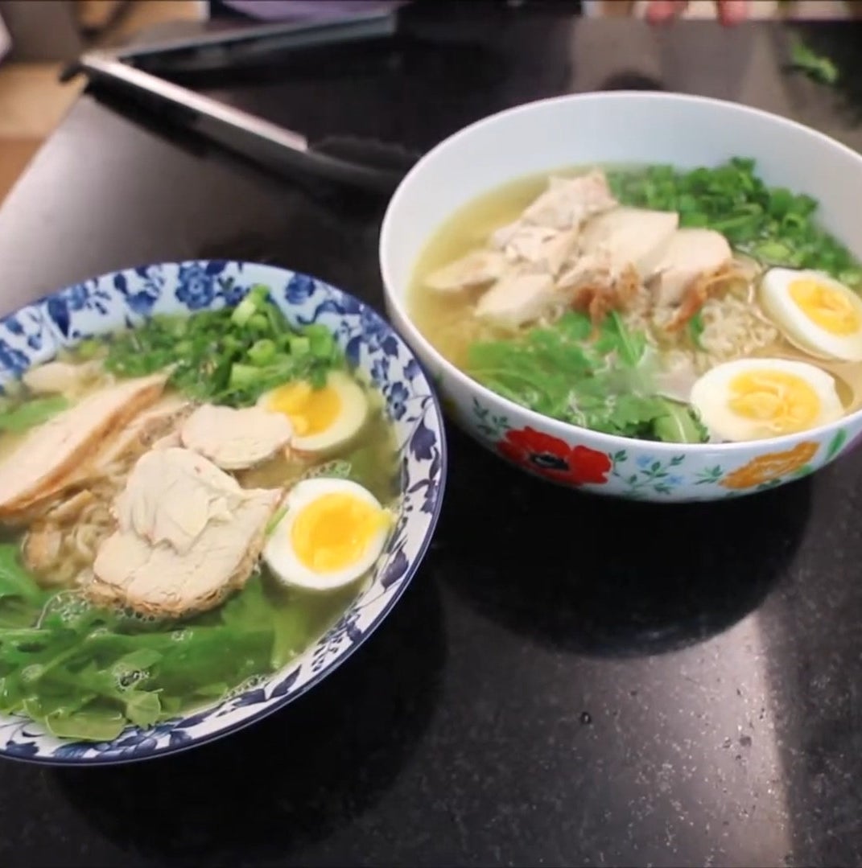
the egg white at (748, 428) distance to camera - 50.9 centimetres
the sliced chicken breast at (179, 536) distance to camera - 47.9 centimetres
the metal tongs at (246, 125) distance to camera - 67.9 centimetres
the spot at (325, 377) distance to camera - 53.0 centimetres
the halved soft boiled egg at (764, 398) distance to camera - 51.9 centimetres
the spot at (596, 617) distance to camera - 49.0 centimetres
